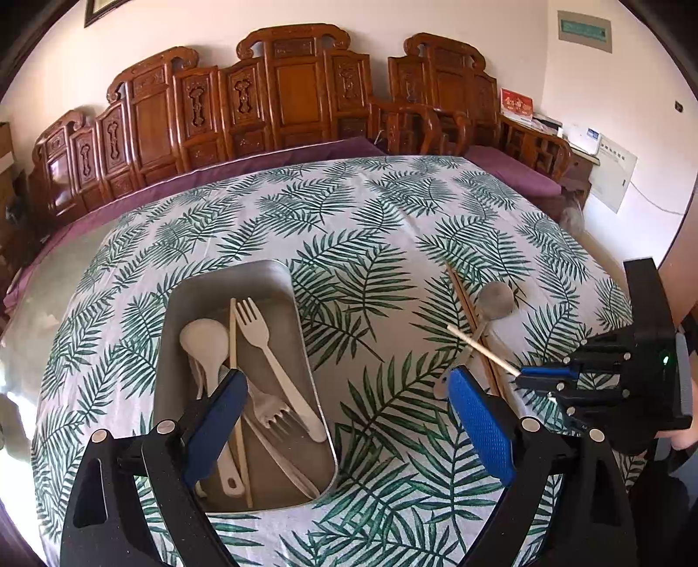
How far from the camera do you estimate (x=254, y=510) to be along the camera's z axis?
0.449ft

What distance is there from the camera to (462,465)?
0.541ft

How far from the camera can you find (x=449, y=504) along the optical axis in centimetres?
14.4

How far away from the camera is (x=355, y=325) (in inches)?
10.31

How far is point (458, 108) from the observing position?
3.614ft

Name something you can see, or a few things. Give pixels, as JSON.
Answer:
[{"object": "pale wall", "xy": [611, 87]}]

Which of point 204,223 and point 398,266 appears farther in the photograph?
point 204,223

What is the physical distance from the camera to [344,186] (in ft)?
1.579

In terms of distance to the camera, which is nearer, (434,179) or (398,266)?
(398,266)

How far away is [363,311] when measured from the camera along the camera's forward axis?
274 millimetres

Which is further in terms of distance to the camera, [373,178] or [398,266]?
[373,178]

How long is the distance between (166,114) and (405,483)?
1457 millimetres

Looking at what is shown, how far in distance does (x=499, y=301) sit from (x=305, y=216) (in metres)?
0.304

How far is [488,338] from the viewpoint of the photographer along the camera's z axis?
247mm

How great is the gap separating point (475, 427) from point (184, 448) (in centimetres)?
10.1

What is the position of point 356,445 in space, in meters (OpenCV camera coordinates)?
(0.006, 0.113, 0.182)

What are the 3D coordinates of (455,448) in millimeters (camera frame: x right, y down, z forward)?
(84, 120, 176)

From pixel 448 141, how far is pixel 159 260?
946 millimetres
